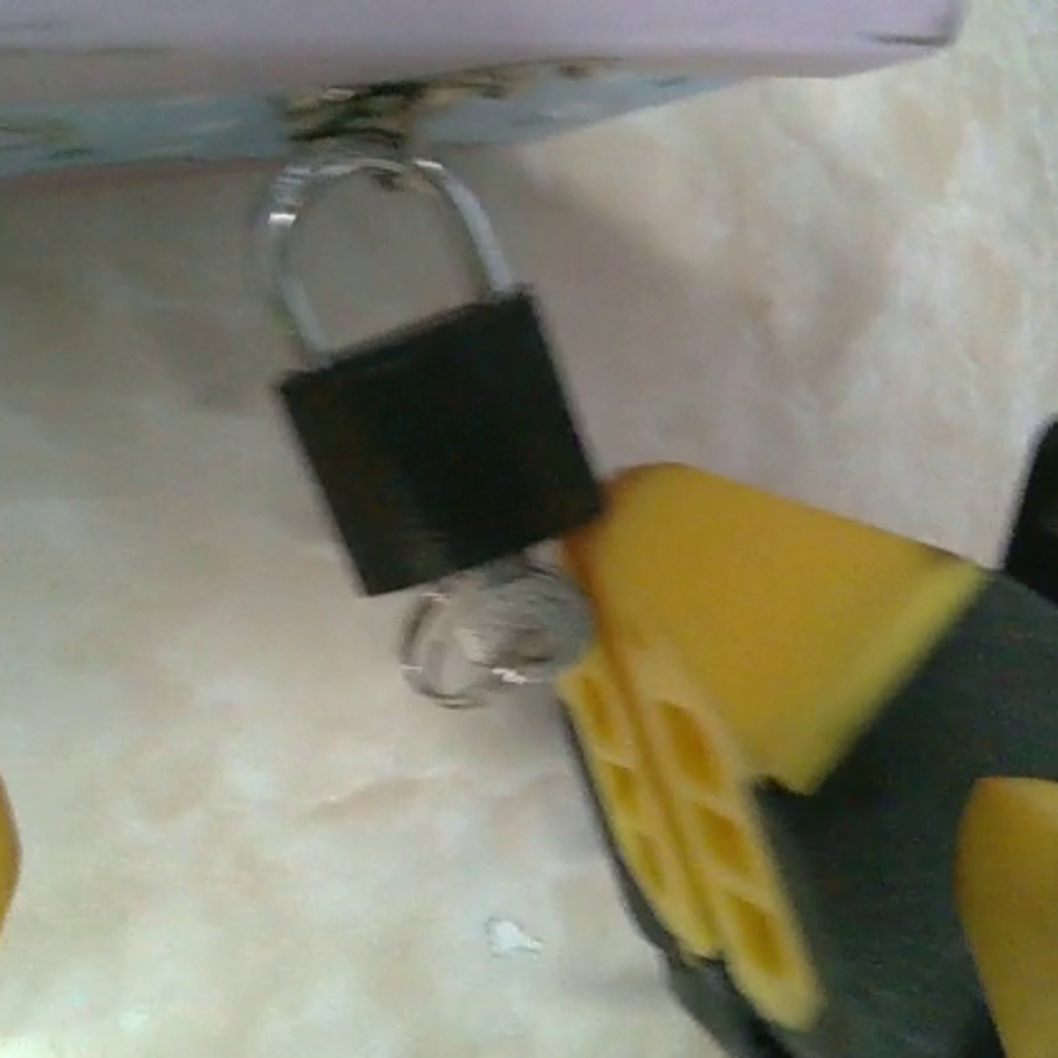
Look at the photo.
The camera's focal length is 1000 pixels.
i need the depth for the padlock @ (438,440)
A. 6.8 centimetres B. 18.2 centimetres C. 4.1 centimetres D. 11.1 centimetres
D
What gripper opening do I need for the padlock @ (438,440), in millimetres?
30 millimetres.
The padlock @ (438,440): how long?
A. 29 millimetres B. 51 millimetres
B
